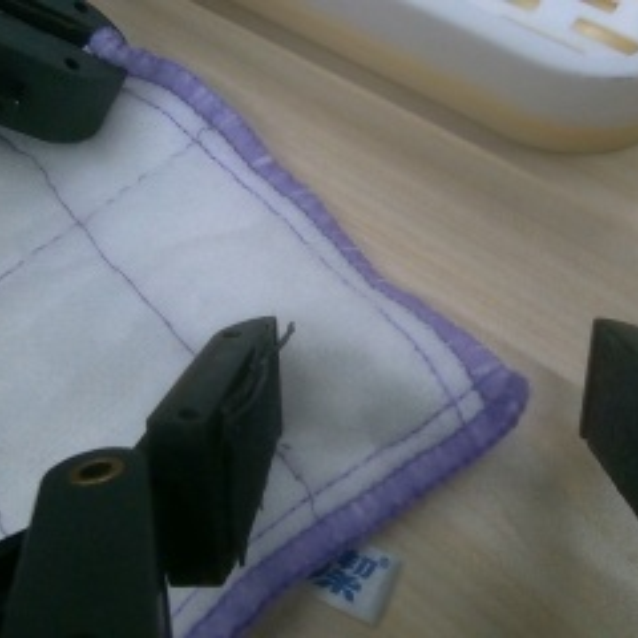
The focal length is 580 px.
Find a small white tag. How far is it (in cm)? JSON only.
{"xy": [357, 583], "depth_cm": 10.9}
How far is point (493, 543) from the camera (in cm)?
11.1
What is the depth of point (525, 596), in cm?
10.7
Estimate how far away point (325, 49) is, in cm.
15.3
